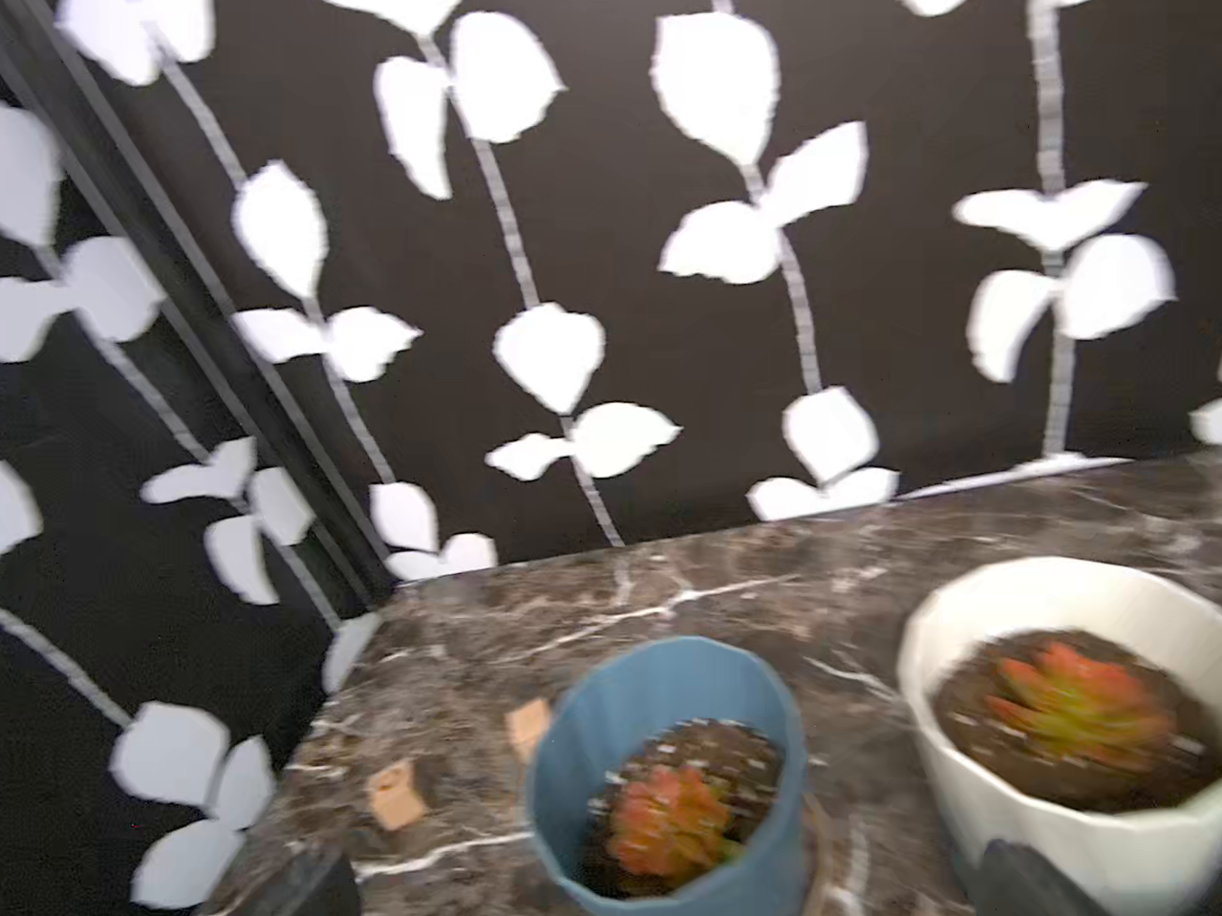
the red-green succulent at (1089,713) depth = 0.287 meters
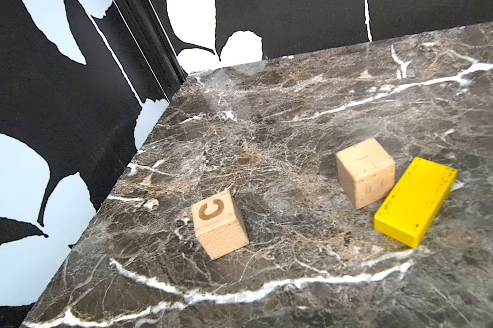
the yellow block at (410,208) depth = 0.185 meters
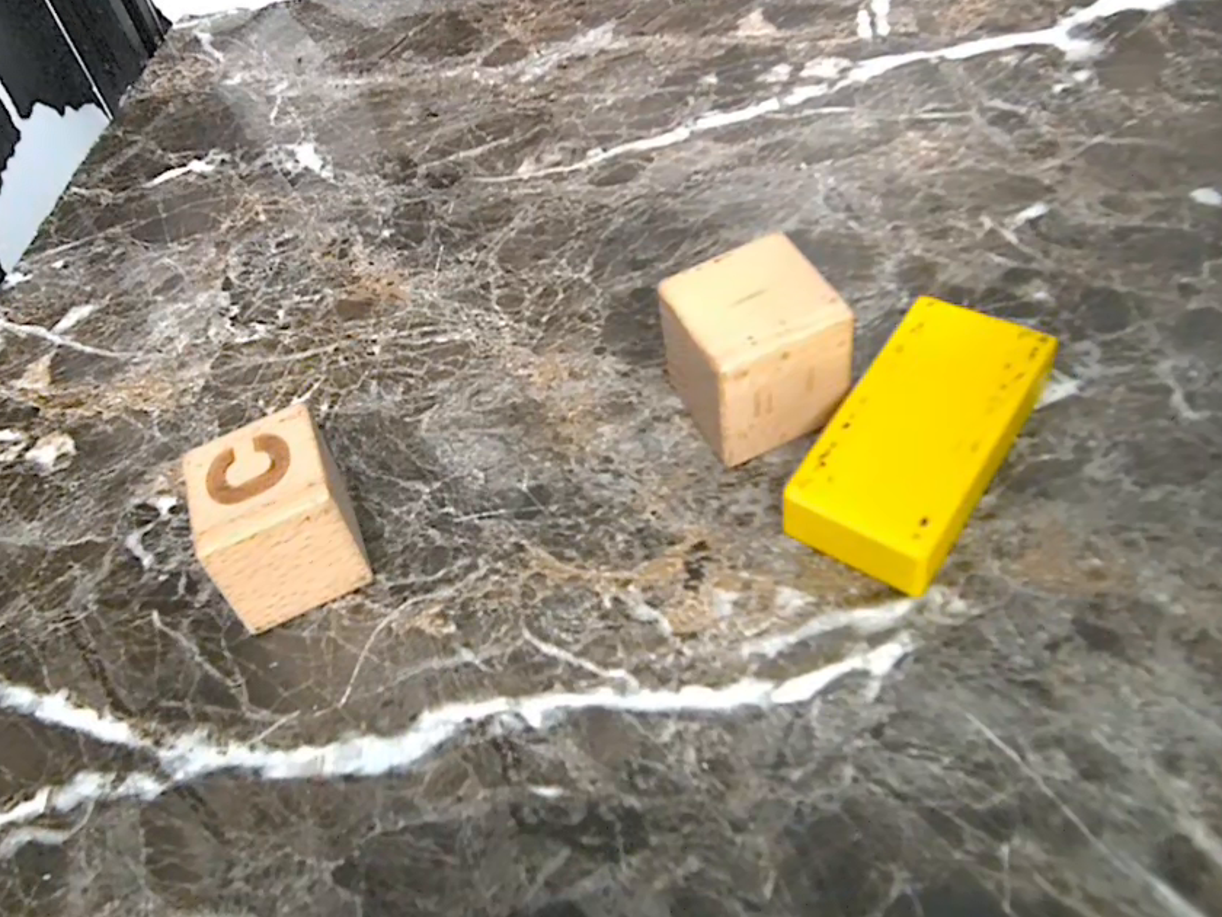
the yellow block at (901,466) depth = 0.185 meters
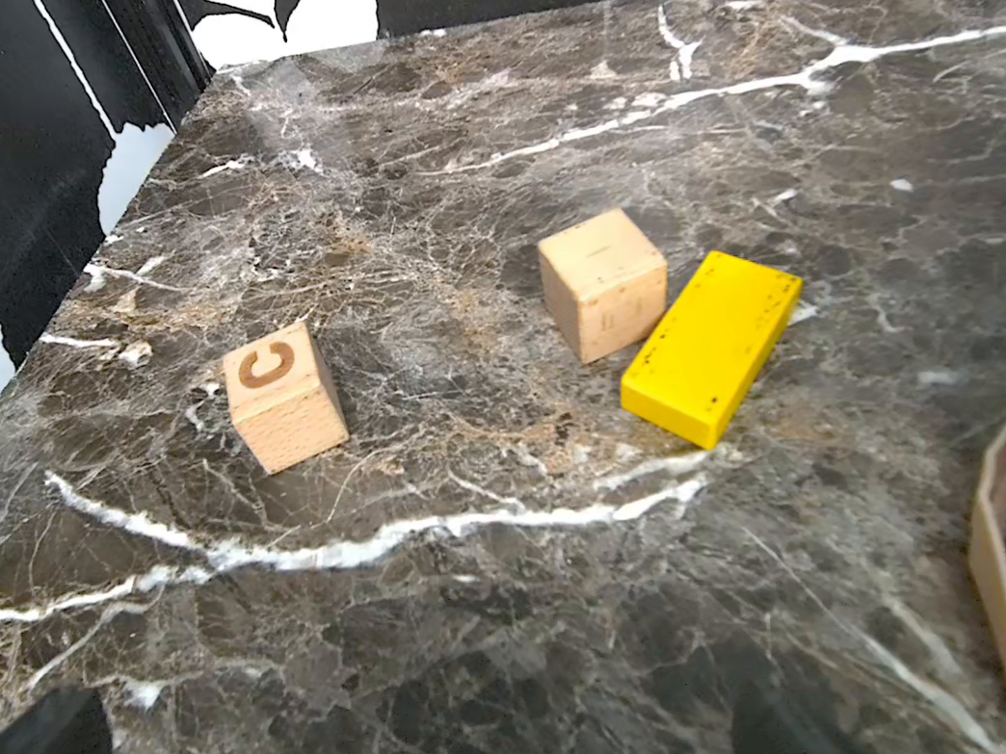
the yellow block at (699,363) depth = 0.185 meters
